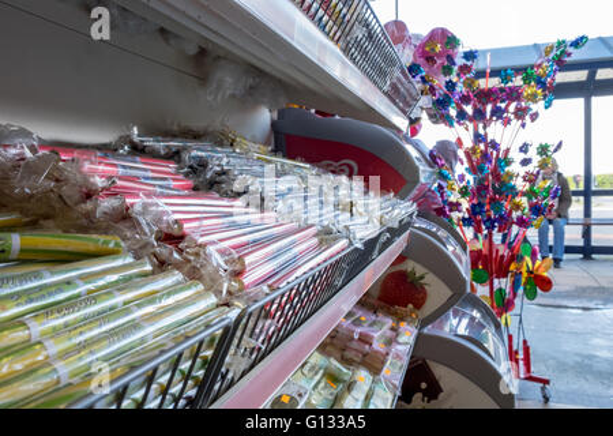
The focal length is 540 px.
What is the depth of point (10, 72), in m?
1.035
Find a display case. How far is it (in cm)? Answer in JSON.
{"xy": [461, 361], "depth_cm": 195.3}
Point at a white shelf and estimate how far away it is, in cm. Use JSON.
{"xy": [305, 338], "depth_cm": 84.9}
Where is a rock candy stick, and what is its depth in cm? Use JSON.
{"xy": [275, 263], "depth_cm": 91.5}
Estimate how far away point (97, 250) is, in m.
0.714
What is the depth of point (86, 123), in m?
1.213
